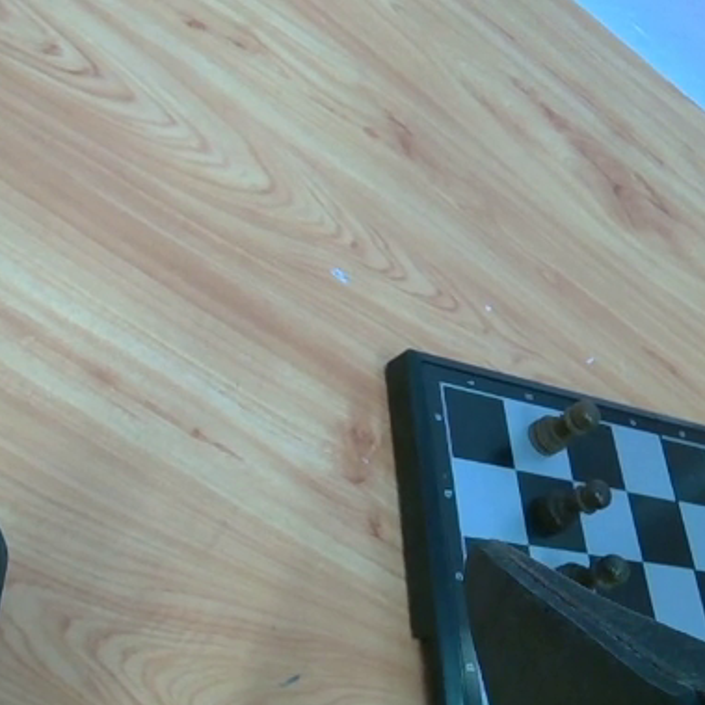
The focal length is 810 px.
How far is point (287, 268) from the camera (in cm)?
33.1
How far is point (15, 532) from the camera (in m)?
0.242
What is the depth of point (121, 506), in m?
0.260
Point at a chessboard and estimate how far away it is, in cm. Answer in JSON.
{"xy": [694, 525], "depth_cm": 35.7}
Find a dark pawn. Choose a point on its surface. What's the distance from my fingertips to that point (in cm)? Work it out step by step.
Where the fingertips would meet: pixel (231, 551), depth ~ 14.9 cm
Dark pawn: pixel (558, 428), depth ~ 32.1 cm
Ahead = object depth - fingertip depth = 32.1 - 14.9 = 17.2 cm
Right of the fingertips ~ 13.1 cm
Down from the fingertips ~ -2.7 cm
Straight-line distance = sqrt(ahead**2 + right**2 + down**2) = sqrt(17.2**2 + 13.1**2 + (-2.7)**2) = 21.8 cm
